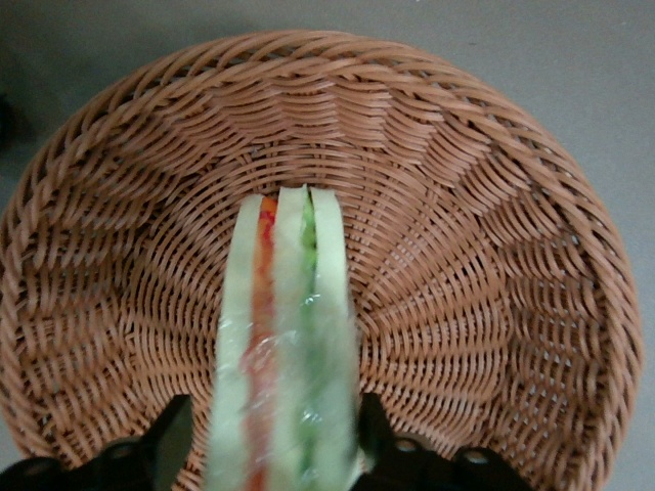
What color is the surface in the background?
Plain gray
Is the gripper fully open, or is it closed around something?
It is closed around an item held between its jaws.
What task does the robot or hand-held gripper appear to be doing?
It seems to be moving a wrapped sandwich into or out of a wicker basket.
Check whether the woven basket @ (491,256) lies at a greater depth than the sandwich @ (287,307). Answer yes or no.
yes
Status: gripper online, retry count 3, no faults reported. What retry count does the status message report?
3 retries
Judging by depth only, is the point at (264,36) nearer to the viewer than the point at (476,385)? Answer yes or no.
yes
